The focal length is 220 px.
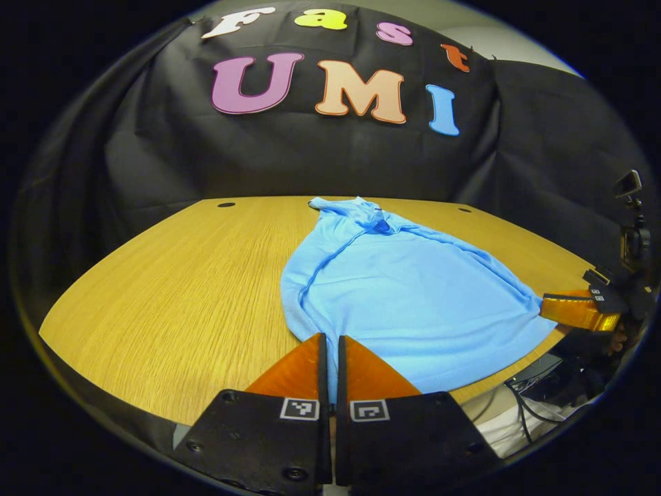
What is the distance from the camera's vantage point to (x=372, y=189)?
0.741 meters

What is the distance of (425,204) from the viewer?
0.721 metres

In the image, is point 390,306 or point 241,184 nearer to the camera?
point 390,306

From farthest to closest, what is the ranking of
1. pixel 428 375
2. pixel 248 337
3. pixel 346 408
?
1. pixel 248 337
2. pixel 428 375
3. pixel 346 408

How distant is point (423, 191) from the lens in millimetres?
770

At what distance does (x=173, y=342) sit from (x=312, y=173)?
0.668 metres

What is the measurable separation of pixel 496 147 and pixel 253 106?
3.369ft

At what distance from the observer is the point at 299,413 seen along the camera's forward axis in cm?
5.8

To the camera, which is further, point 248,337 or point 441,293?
point 441,293

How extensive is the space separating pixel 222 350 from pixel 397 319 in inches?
6.01

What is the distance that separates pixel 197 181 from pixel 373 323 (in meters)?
0.738

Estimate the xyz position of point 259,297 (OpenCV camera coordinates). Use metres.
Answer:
(-0.072, 0.056, 0.208)

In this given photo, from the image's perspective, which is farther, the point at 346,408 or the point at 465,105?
the point at 465,105

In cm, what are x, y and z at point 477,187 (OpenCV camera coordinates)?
(63.5, -30.4, 77.1)

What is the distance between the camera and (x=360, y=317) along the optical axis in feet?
0.610

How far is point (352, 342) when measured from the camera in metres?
0.133

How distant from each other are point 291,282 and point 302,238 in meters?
0.145

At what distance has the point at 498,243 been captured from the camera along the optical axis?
1.270 feet

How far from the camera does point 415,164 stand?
0.718m

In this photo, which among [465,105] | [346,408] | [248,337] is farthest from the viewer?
[465,105]

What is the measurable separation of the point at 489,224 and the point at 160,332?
0.753 m

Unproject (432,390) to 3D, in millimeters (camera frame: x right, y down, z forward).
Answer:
(68, 109, 108)

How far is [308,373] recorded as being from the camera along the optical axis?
0.096 metres
